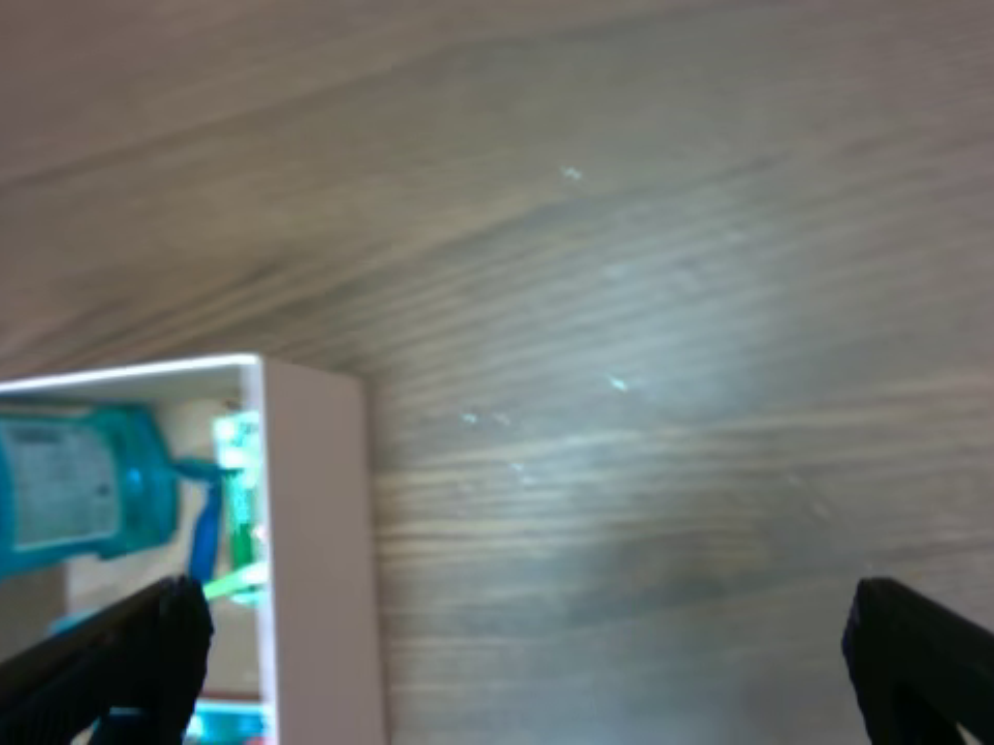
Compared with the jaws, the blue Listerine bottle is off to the left.
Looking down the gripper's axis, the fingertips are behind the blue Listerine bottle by 6.0 inches.
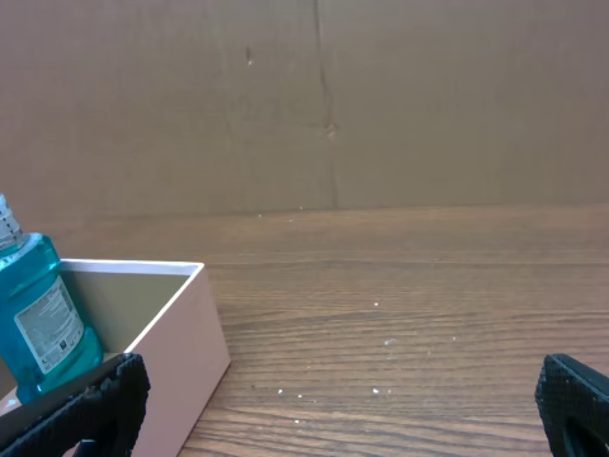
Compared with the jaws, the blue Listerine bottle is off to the left.
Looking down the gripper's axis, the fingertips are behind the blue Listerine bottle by 6.6 inches.
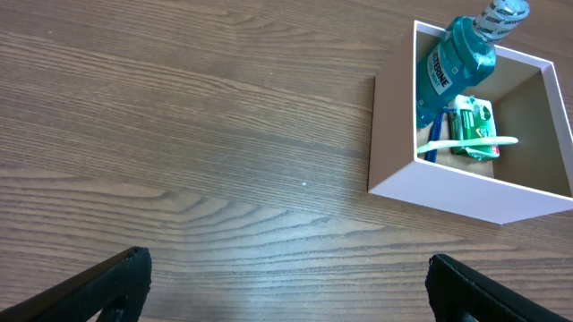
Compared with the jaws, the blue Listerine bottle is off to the right.
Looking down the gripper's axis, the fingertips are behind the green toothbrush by 10.8 inches.
